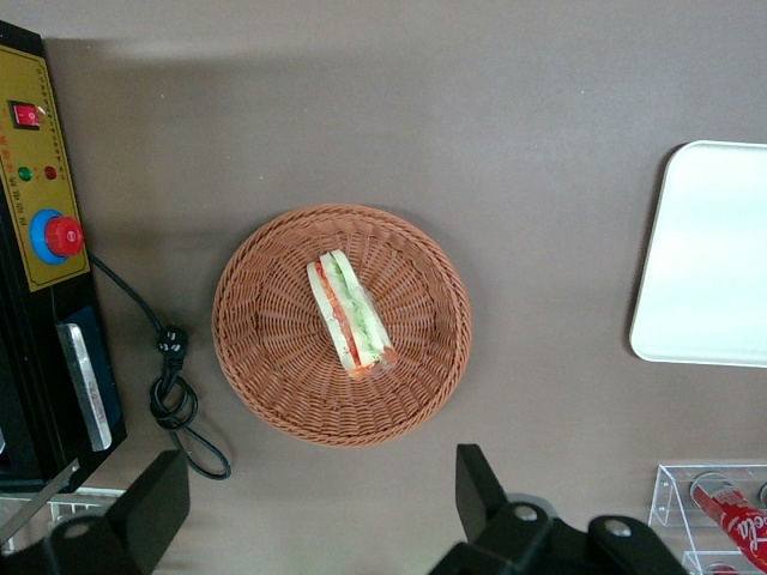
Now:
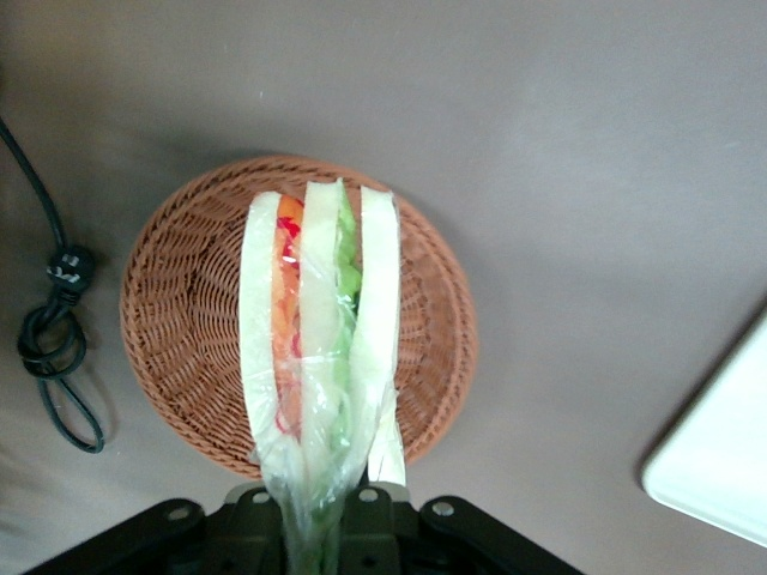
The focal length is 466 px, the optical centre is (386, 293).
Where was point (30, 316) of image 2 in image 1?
[154, 387]
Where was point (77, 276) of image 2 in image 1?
[178, 345]
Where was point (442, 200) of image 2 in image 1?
[406, 201]
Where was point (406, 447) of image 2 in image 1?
[446, 381]
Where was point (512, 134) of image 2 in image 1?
[435, 141]
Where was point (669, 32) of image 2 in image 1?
[508, 40]
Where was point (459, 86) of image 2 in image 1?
[388, 124]
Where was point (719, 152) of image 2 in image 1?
[576, 100]
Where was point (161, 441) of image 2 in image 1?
[270, 452]
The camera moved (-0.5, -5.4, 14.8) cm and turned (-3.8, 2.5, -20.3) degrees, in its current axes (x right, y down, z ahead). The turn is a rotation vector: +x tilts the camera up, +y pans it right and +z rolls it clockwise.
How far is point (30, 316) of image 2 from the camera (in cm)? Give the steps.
Match in image 1: (154, 387)
Lens distortion: small
Corrected for the turn = (154, 387) rotated by (3.8, -2.5, 20.3) degrees = (116, 267)
Disparity in x = 116 - 30 = 86 px
Pixels from centre = 116 - 386 = -270 px
Depth = (focal length × move right - pixels from centre × move ahead) / disparity = (466 × (-0.5) - (-270) × 14.8) / 86 = (-233 - (-3996)) / 86 = 3763 / 86 = 43.8 cm
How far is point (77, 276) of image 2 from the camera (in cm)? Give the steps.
Match in image 1: (178, 345)
Lens distortion: small
Corrected for the turn = (178, 345) rotated by (3.8, -2.5, 20.3) degrees = (154, 235)
Disparity in x = 154 - 77 = 77 px
Pixels from centre = 154 - 386 = -232 px
Depth = (focal length × move right - pixels from centre × move ahead) / disparity = (466 × (-0.5) - (-232) × 14.8) / 77 = (-233 - (-3433.6)) / 77 = 3200.6 / 77 = 41.6 cm
